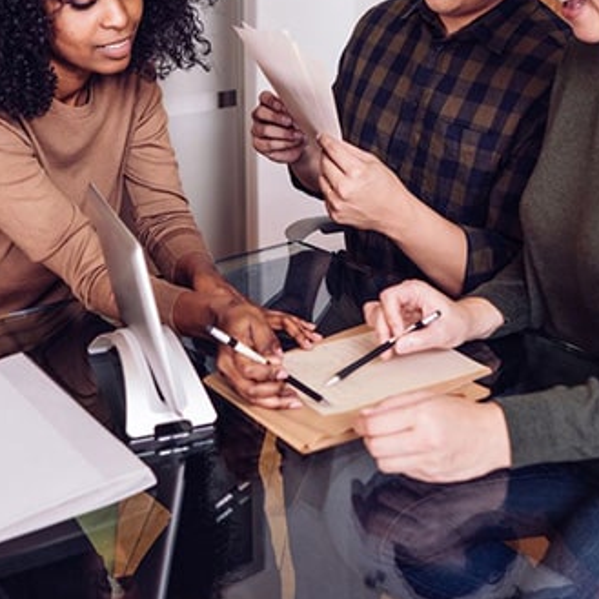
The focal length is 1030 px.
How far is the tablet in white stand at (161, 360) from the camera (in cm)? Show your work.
Edges: (88, 191), (197, 435)
Real size ≈ 29.6 cm
Size in the image = sqrt((197 - 88)^2 + (435 - 191)^2) = 267 px
Distance = focal length * real size / size in the image = 1030 * 29.6 / 267 = 114.2 cm
